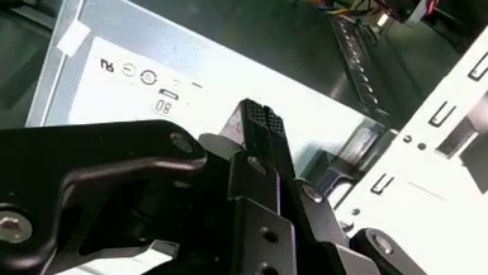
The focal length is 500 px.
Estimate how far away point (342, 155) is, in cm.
21.8
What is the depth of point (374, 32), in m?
0.302
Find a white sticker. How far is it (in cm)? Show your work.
Position in the image: (76, 33)
Endpoints: (62, 52), (82, 24)
Apparent size = √((82 − 62)² + (52 − 24)²) = 34 px
Physical size ≈ 1.4 cm
Depth = focal length × physical size / apparent size = 500 × 1.4 / 34 = 20.6 cm
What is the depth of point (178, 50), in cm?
19.7
